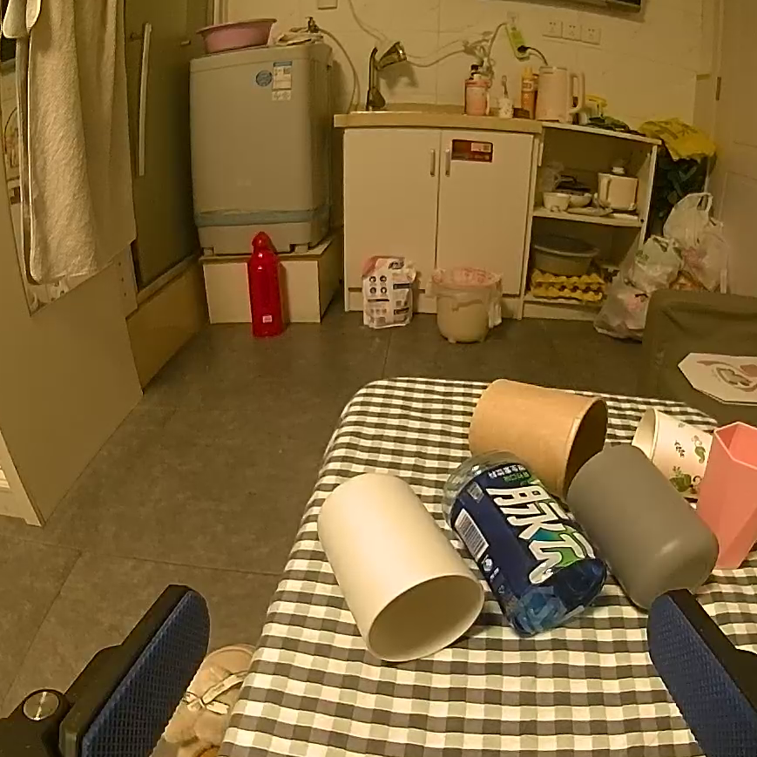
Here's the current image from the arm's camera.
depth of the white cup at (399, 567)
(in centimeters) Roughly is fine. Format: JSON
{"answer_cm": 27}
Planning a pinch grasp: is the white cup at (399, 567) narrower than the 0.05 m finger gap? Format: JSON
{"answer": false}
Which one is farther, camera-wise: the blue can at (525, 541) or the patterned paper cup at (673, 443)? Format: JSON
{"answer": "patterned paper cup"}
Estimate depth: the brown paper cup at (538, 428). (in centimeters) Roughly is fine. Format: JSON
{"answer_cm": 38}
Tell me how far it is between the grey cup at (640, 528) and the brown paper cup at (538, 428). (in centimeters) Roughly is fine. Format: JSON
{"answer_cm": 11}
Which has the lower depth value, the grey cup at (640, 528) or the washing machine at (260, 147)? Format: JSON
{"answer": "grey cup"}
